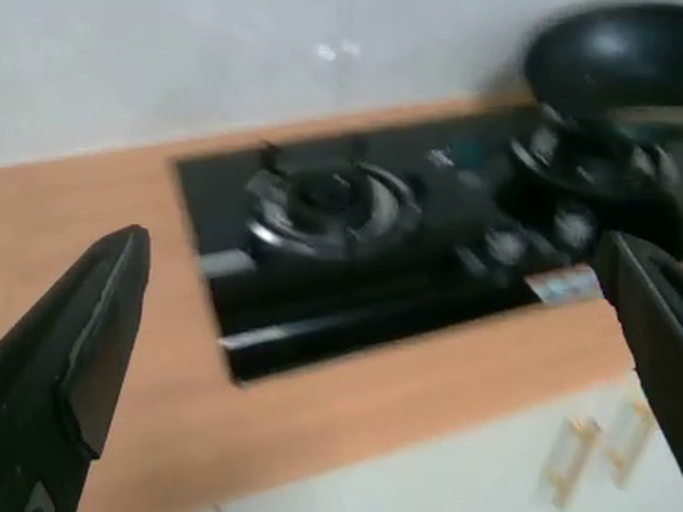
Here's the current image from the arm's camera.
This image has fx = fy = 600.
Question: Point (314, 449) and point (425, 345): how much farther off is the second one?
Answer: 8.2 centimeters

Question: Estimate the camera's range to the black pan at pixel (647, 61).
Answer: 79.7 centimeters

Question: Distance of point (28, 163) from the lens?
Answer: 80.3 centimeters

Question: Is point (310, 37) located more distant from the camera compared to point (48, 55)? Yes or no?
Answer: Yes

